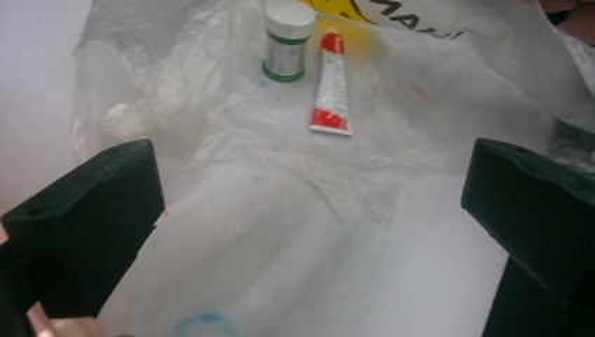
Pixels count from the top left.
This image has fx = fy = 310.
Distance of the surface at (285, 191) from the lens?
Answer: 20 centimeters
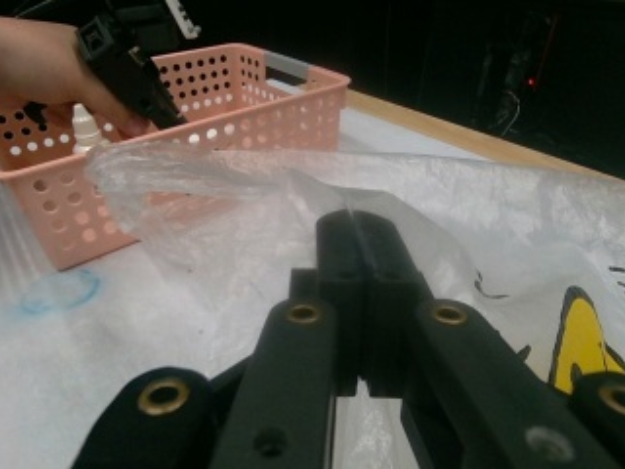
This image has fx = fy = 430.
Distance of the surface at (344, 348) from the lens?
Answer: 8 centimeters
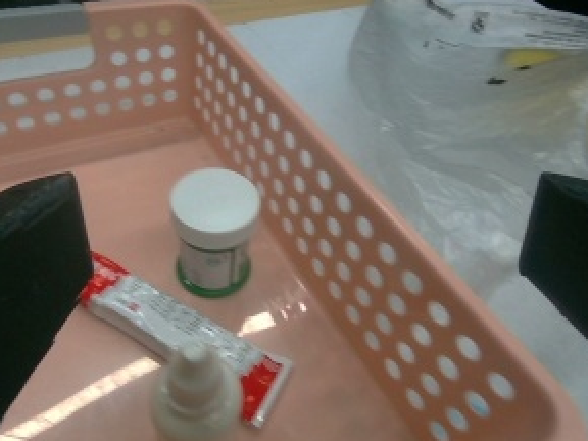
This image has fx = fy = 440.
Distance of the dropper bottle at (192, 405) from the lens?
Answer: 13 centimeters
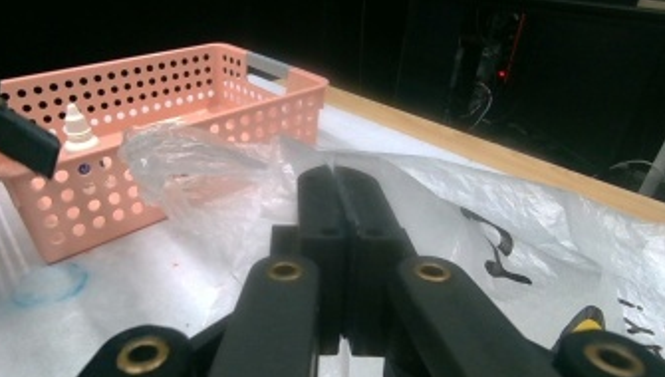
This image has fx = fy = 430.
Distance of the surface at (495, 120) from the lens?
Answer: 201 centimeters
